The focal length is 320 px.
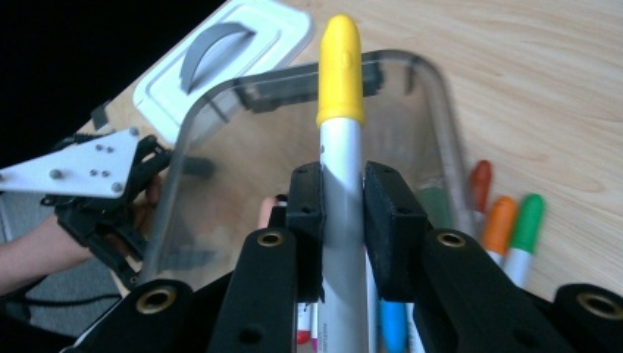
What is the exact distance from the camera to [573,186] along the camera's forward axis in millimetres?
243

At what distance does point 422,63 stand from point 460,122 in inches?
5.50

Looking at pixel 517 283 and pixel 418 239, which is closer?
pixel 418 239

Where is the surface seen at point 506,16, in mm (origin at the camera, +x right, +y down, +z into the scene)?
(205, -167, 333)

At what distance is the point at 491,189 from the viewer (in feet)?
0.854

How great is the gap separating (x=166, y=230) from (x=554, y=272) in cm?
25.9

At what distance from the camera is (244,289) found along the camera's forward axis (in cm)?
5.7

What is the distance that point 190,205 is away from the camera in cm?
20.1

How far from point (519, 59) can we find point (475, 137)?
9.8 centimetres

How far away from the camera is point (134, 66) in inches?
26.51

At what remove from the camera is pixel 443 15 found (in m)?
0.360

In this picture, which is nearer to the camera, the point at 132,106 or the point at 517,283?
the point at 517,283

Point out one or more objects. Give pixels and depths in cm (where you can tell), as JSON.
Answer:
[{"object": "clear plastic bin", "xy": [432, 103]}, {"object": "yellow cap", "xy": [341, 77], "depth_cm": 12.0}]

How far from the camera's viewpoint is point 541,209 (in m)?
0.231

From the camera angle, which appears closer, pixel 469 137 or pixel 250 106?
pixel 250 106

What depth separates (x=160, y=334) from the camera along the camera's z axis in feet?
0.162

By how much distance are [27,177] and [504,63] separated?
39.7cm

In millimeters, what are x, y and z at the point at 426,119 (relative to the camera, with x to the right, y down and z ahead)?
(63, -30, 173)
